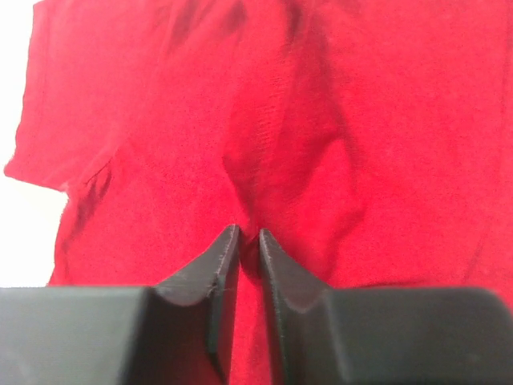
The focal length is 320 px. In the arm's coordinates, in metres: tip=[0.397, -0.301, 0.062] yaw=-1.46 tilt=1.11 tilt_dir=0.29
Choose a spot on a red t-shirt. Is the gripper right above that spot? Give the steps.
Red t-shirt: at (342, 126)
Where the gripper would land: (271, 239)
Gap right in the picture ≈ 0.044 m
Gap up in the picture ≈ 0.062 m
Picture right, in the arm's axes = (cos(yaw), sin(yaw)) = (cos(-1.46), sin(-1.46)) = (0.111, -0.994)
Picture up, in the arm's axes = (-sin(yaw), cos(yaw)) = (0.994, 0.111)
Move = gap right * picture right + gap up * picture up = 0.044 * (0.111, -0.994) + 0.062 * (0.994, 0.111) = (0.067, -0.037) m
New position = tip + move = (0.397, -0.301) + (0.067, -0.037) = (0.464, -0.338) m
Distance to move = sqrt(0.067^2 + (-0.037)^2) = 0.077 m
Lined up (within 0.02 m)? 0.077 >= 0.02, so no
